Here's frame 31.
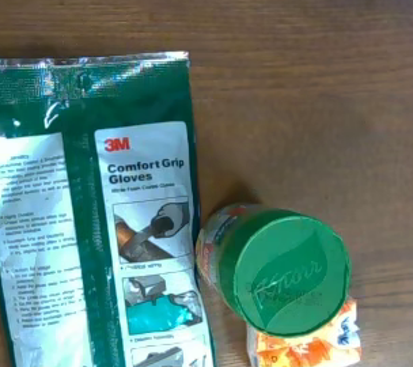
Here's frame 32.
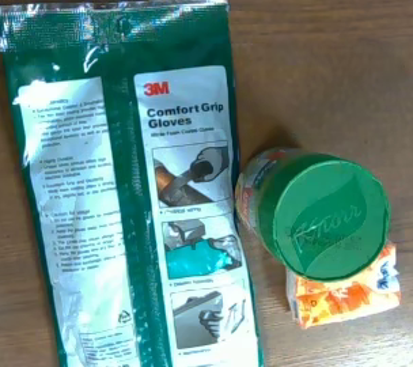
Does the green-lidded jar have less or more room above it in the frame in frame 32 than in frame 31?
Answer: Less
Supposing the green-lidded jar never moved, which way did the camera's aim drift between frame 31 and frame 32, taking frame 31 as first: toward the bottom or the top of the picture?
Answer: The bottom
